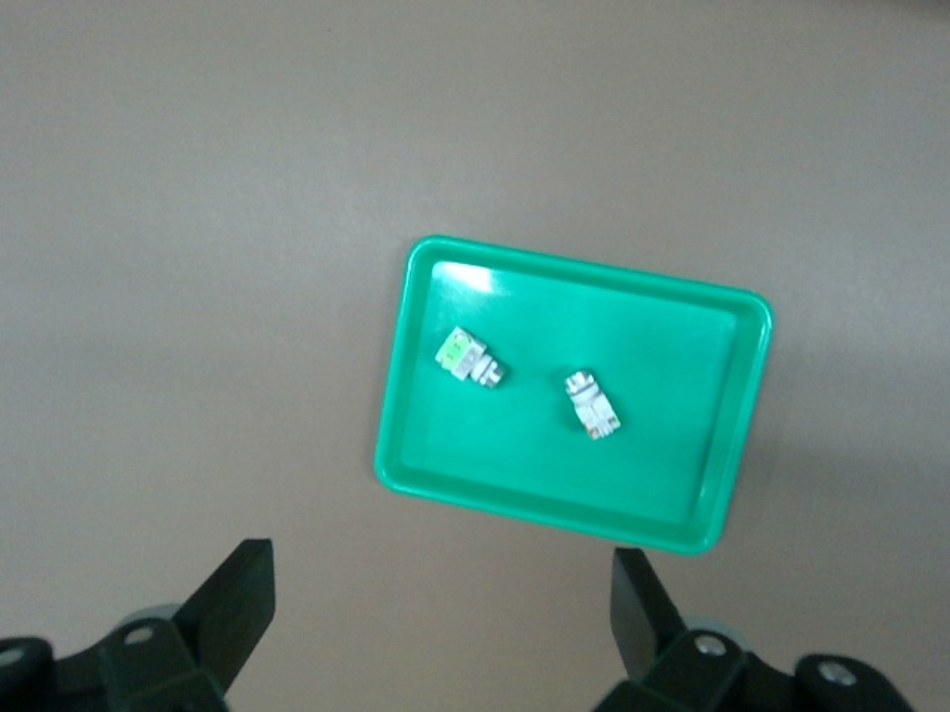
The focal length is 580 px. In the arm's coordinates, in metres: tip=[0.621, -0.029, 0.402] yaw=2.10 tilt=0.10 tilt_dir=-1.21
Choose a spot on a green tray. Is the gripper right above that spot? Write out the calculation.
Green tray: pixel (431, 445)
Where the gripper would land: (510, 395)
Gap right in the image ≈ -0.082 m
Gap up in the image ≈ -0.051 m
Image right, in the arm's axes = (cos(yaw), sin(yaw)) = (cos(2.10), sin(2.10)) = (-0.505, 0.863)
Image up, in the arm's axes = (-sin(yaw), cos(yaw)) = (-0.863, -0.505)
Move = gap right · image right + gap up · image up = -0.082 · (-0.505, 0.863) + (-0.051) · (-0.863, -0.505) = (0.085, -0.045) m
Target = tip + move = (0.621, -0.029) + (0.085, -0.045) = (0.706, -0.074) m
Distance to move = √(0.085² + (-0.045)²) = 0.096 m
Lined up (within 0.02 m)? 0.096 ≥ 0.02, so no
